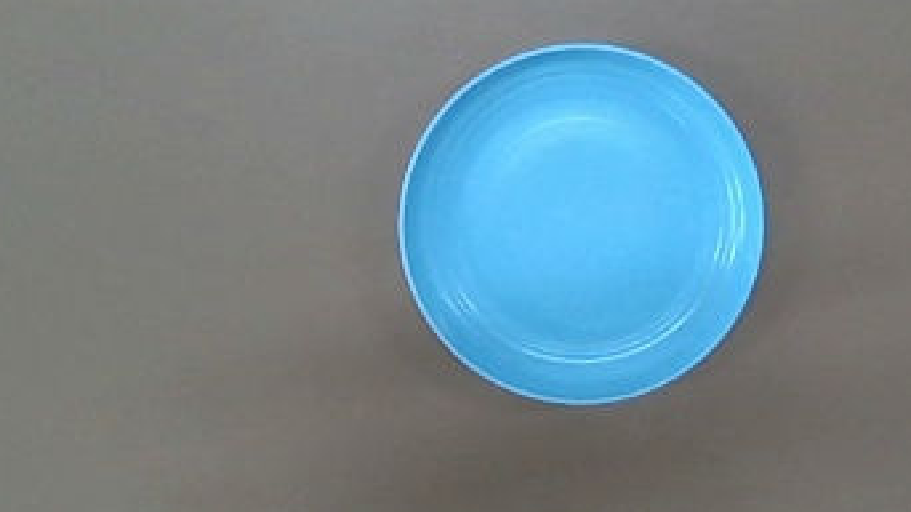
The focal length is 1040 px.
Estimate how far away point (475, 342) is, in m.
0.573
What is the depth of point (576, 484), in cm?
60.2
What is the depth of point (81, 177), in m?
0.568
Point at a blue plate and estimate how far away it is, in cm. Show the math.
Position in the image: (579, 204)
Opposite edges: (400, 225), (763, 225)
Size in the image = 763 - 400 = 363 px
Actual size: about 19.6 cm
Distance from the camera = focal length * actual size / size in the image = 1040 * 19.6 / 363 = 56.2 cm
